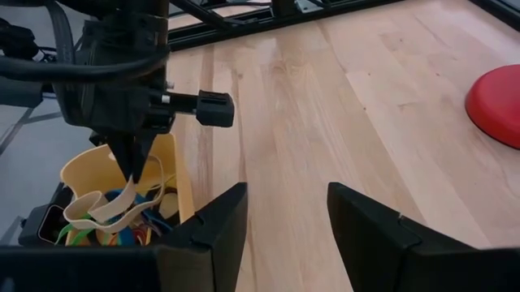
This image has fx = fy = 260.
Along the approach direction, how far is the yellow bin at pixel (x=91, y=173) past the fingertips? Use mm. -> 195 mm
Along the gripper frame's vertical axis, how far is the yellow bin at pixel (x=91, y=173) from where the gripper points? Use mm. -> 89 mm down
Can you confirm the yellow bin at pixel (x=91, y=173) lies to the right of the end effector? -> nope
